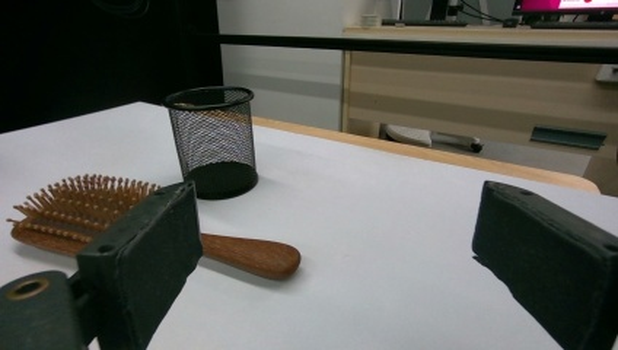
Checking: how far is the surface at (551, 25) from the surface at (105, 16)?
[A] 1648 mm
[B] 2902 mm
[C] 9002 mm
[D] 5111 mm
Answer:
[A]
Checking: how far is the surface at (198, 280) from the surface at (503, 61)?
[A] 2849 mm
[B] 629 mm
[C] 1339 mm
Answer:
[C]
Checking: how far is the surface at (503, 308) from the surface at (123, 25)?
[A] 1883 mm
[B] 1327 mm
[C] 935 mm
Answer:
[B]
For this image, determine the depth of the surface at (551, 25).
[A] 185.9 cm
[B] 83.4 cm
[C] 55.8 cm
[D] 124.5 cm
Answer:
[D]
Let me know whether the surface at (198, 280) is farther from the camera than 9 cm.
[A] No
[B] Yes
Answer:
[B]
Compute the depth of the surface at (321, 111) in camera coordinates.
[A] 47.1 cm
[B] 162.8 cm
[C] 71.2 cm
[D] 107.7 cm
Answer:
[B]
